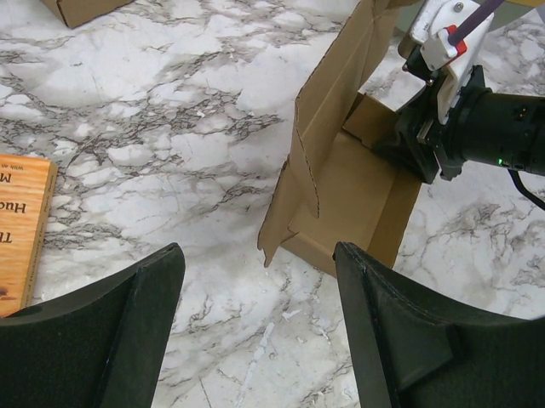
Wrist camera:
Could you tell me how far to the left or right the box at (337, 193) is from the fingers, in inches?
Right: 3.0 in

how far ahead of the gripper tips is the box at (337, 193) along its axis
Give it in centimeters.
16.6 cm

